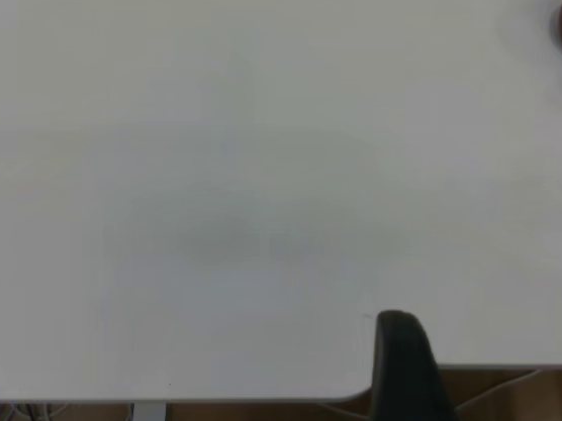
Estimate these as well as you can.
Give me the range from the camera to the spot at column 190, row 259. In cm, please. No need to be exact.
50 cm.

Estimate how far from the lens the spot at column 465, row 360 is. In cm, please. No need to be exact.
47 cm.

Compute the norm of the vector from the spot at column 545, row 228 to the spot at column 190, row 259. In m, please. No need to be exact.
0.29 m.

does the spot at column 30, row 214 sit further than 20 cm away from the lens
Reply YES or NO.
YES.

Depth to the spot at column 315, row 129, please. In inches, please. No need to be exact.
22 in.

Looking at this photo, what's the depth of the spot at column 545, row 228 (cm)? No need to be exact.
52 cm.

